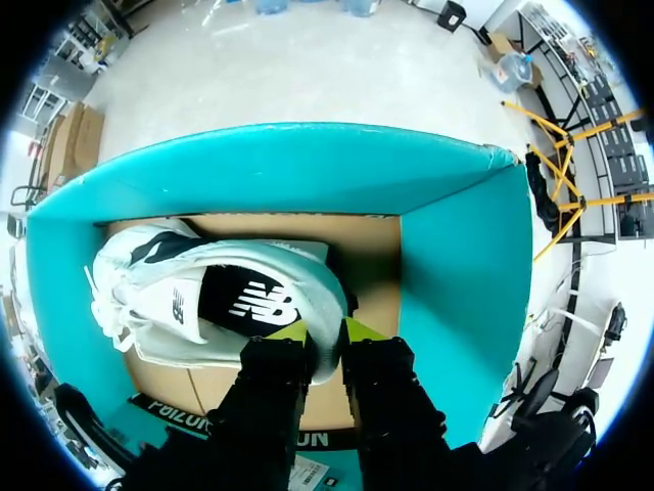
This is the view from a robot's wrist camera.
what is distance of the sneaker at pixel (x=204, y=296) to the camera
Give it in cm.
Approx. 15.2 centimeters
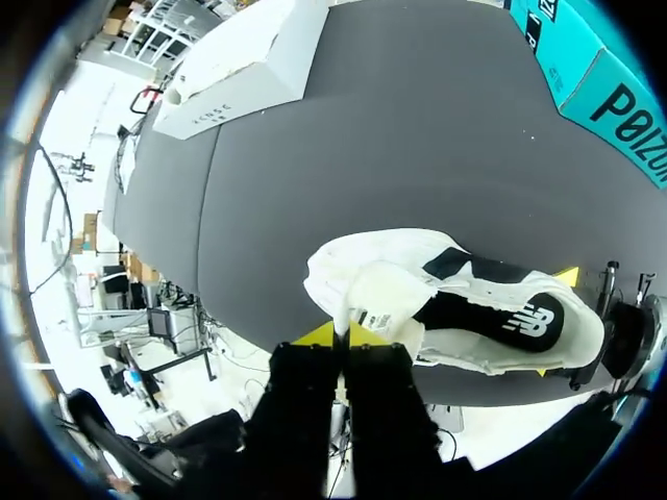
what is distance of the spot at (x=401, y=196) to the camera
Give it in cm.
Approx. 22.9 centimeters
